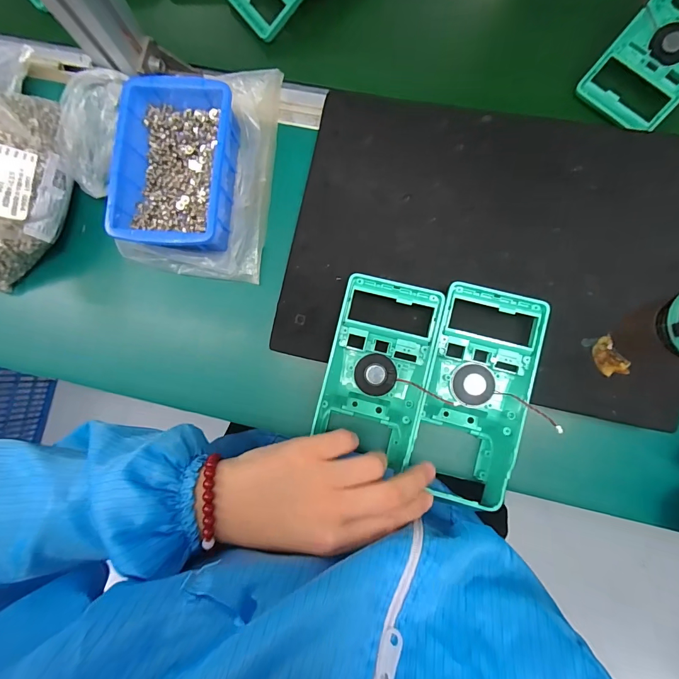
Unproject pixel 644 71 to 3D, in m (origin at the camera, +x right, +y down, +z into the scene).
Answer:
(0.279, -0.245, 0.345)

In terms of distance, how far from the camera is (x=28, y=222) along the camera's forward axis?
1.077ft

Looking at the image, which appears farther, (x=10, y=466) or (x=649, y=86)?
(x=649, y=86)

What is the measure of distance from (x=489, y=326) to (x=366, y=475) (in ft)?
0.502

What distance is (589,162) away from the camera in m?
0.330

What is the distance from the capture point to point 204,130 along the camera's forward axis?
362 mm

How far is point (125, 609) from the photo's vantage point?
17.5 centimetres

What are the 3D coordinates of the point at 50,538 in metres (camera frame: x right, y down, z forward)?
(-0.186, 0.128, 0.242)

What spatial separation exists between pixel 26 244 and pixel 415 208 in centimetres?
35.8

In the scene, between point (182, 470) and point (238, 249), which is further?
point (238, 249)

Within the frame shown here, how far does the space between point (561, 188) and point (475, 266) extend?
10.4cm

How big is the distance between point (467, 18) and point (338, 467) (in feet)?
1.819

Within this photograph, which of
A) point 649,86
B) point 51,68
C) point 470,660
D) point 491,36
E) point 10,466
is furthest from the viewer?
point 491,36

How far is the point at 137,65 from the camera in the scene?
0.352 m

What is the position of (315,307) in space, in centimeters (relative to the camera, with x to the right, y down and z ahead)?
(-2.1, -2.9, 33.4)

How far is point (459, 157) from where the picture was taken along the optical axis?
331mm

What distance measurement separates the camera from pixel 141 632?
0.176m

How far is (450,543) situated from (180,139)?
0.417 meters

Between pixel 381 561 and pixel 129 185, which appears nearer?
pixel 381 561

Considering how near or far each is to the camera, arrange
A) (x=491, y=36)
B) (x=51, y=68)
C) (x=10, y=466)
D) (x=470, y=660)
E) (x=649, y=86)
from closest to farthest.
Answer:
1. (x=470, y=660)
2. (x=10, y=466)
3. (x=649, y=86)
4. (x=51, y=68)
5. (x=491, y=36)

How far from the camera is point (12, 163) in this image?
0.322 meters

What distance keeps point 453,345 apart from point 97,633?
0.901 ft

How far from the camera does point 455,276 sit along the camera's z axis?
0.322 metres
